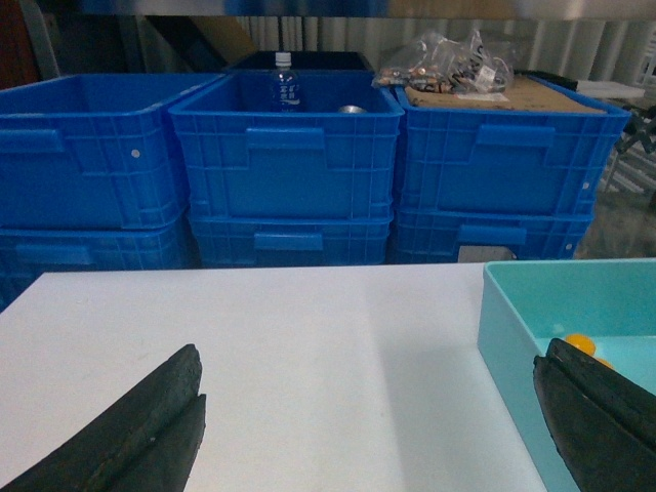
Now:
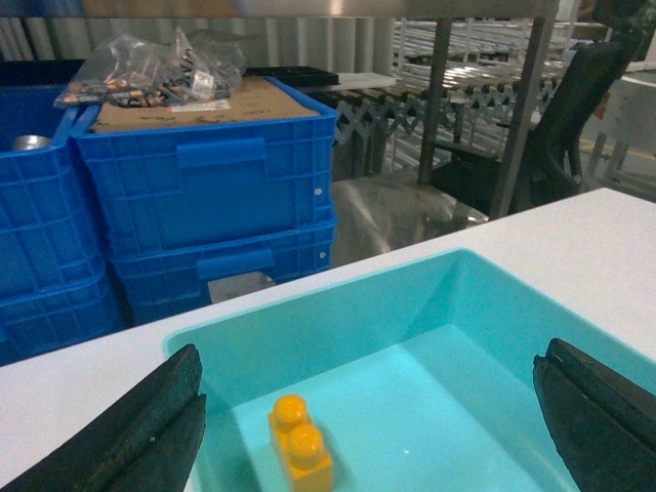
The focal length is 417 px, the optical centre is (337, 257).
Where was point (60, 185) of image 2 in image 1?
[394, 142]
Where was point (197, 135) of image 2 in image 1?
[498, 118]
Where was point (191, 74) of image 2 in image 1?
[478, 68]
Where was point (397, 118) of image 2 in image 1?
[637, 134]
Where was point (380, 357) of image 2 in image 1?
[643, 341]
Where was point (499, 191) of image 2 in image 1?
out of view
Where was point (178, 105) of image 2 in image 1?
[462, 93]
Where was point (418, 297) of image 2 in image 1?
out of view
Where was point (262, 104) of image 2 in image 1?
[539, 99]
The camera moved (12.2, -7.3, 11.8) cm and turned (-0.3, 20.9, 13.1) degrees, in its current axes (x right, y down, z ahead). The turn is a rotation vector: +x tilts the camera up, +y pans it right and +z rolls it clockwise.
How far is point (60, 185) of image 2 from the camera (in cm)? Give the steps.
Same point in image 1: (394, 142)
Lens distortion: small
With the camera's turn undone = (394, 142) rotated by (0.3, -20.9, -13.1) degrees = (212, 144)
Parallax in x = 212 - 60 = 152 px
Pixels from centre = 212 - 337 = -125 px
Depth = (focal length * move right - pixels from centre * move ahead) / parallax = (417 * 12.2 - (-125) * 11.8) / 152 = (5087.4 - (-1475)) / 152 = 6562.4 / 152 = 43.2 cm
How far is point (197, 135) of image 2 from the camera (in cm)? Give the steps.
Same point in image 1: (498, 118)
Lens distortion: small
With the camera's turn undone = (498, 118) rotated by (0.3, -20.9, -13.1) degrees = (307, 109)
Parallax in x = 307 - 197 = 110 px
Pixels from centre = 307 - 337 = -30 px
Depth = (focal length * move right - pixels from centre * move ahead) / parallax = (417 * 12.2 - (-30) * 11.8) / 110 = (5087.4 - (-354)) / 110 = 5441.4 / 110 = 49.5 cm
